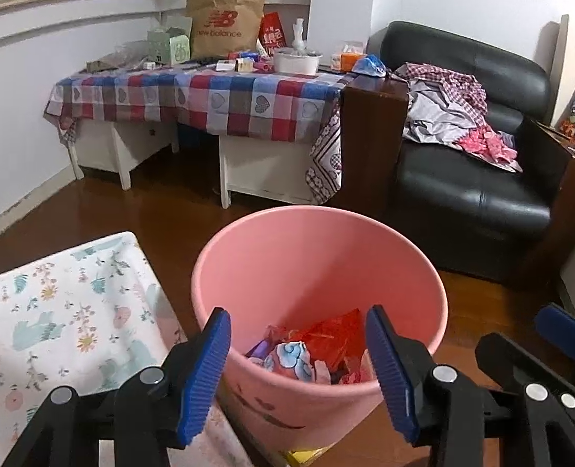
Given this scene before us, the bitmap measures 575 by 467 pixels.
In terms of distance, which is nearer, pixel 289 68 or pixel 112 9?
pixel 289 68

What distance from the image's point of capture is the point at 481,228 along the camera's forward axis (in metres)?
0.85

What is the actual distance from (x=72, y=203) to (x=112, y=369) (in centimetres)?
135.0

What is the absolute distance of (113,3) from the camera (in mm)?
1170

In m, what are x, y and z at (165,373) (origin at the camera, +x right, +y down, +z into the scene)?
(-0.035, 0.039, 0.081)

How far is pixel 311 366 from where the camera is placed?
0.34 m

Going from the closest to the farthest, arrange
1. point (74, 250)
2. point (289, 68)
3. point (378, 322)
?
point (378, 322) → point (74, 250) → point (289, 68)

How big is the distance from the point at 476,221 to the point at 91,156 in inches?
63.48

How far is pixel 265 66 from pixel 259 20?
1.153 ft

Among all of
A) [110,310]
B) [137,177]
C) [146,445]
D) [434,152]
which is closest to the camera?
[146,445]

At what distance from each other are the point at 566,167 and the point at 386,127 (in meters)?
0.58

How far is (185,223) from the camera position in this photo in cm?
117.7

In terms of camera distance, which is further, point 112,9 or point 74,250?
point 112,9

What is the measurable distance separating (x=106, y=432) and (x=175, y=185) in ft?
4.68

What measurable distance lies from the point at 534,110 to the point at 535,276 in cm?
72.0

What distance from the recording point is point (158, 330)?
262mm

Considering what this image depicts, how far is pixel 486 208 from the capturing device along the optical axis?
0.81 metres

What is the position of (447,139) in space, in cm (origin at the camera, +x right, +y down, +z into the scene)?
(53.9, -32.0, 97.0)

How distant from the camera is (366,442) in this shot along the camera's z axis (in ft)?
1.90

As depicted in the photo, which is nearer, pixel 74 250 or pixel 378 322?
pixel 378 322

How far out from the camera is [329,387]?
7.35 inches

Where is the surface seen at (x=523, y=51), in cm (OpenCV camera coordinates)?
(111.1, -87.0, 104.3)

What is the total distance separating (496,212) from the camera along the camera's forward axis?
0.81 metres
